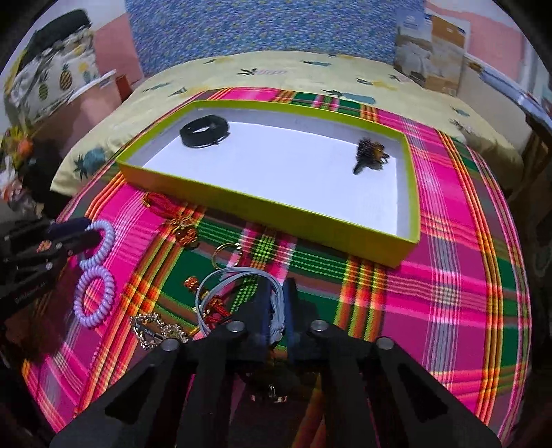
Of point <392, 122> and point <318, 276>, the camera is closer to point <318, 276>.
Point <424, 352> is at a depth of 9.5 cm.
Measured from the camera, point <436, 354> is 9.3 cm away.
The actual distance between point <318, 276> and point <436, 354> is close to 10.5 cm.
In this image, the depth of point <286, 251> is roughly 14.3 cm.
From where the picture was taken, point <273, 263> is about 13.9 cm away.
The camera is separated from point <155, 216> by 16.5 cm.
